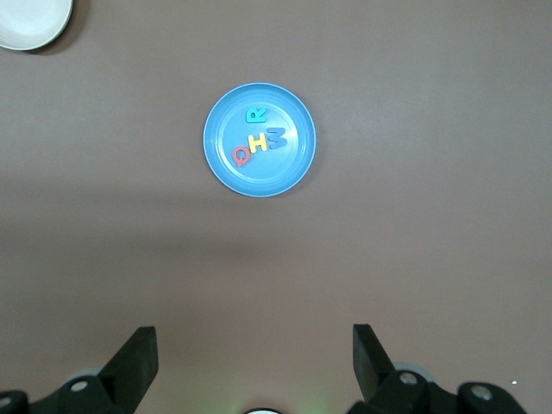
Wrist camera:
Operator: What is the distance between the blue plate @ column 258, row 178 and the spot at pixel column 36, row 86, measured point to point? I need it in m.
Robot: The spot at pixel column 36, row 86 lies at a distance from the blue plate @ column 258, row 178 of about 0.443m.
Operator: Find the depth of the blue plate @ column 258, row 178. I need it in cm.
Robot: The blue plate @ column 258, row 178 lies at roughly 61.4cm from the camera.
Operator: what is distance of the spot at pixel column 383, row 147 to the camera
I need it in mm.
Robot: The spot at pixel column 383, row 147 is at a depth of 603mm.
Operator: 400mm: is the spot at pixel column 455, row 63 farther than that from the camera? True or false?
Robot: True.
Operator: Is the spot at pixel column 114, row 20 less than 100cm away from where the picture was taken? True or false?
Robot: True.
